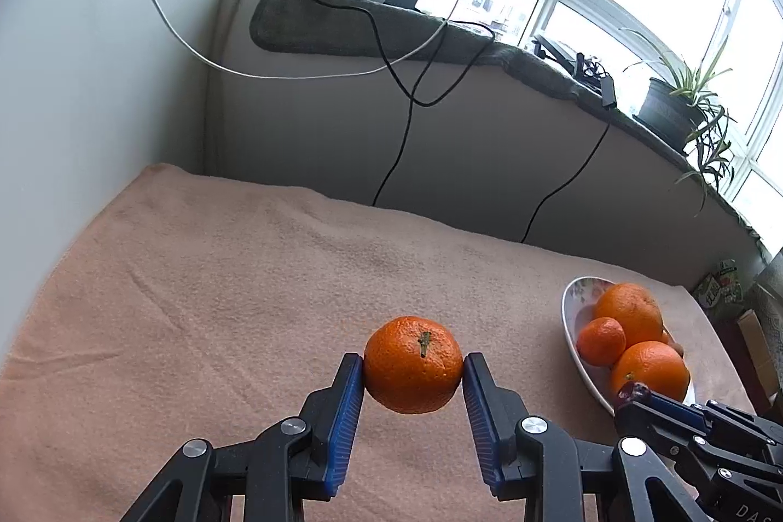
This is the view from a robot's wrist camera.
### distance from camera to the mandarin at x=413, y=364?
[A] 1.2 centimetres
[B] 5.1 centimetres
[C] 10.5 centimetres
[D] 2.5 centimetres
[C] 10.5 centimetres

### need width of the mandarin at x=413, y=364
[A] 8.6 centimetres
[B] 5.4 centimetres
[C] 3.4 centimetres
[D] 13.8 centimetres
[C] 3.4 centimetres

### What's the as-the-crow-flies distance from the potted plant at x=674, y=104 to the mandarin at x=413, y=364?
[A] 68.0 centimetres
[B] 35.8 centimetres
[A] 68.0 centimetres

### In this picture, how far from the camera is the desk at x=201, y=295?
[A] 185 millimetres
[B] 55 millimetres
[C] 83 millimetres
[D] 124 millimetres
[A] 185 millimetres

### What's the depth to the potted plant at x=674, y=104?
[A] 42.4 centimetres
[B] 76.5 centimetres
[A] 42.4 centimetres

